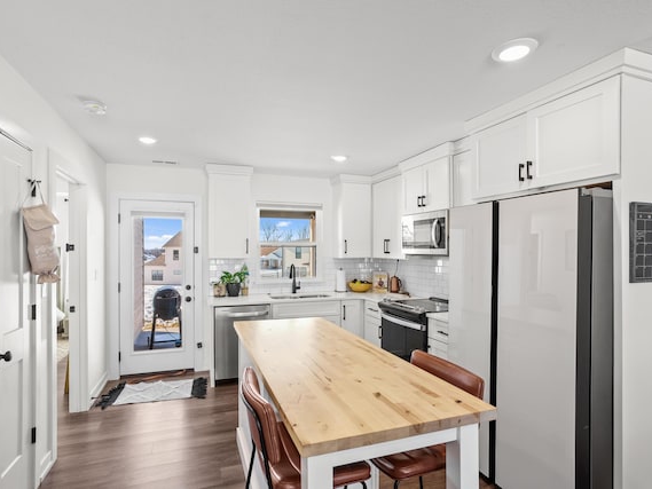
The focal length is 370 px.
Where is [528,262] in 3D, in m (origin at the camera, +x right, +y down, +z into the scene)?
(1.14, 0.10, 2.09)

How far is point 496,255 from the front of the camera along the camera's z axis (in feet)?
7.56

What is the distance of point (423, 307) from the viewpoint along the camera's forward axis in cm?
350

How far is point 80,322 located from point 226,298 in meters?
1.50

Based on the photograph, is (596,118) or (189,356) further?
(189,356)

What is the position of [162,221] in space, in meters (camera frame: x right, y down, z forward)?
(-1.96, -0.27, 4.35)

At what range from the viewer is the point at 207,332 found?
14.6ft

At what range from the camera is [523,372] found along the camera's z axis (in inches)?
83.1

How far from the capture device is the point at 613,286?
188 centimetres

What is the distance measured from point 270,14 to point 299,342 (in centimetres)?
166

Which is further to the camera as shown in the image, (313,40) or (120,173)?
(120,173)

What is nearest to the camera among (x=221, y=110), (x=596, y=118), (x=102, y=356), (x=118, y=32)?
(x=118, y=32)

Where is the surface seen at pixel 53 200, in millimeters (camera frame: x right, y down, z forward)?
(-1828, -291, 2418)

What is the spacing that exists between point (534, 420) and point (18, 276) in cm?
295

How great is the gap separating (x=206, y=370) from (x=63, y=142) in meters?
2.93

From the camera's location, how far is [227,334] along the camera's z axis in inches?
158

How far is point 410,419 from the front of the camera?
4.00 feet

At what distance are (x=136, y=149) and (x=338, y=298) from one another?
2.72 m

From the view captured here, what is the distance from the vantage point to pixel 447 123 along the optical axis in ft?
9.40

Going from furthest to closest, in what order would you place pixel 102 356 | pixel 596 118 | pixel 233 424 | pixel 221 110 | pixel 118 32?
pixel 102 356 > pixel 233 424 > pixel 221 110 > pixel 596 118 > pixel 118 32

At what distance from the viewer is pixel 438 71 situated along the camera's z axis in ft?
6.67

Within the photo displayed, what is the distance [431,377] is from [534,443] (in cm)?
91

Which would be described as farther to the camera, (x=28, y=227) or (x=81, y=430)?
(x=81, y=430)
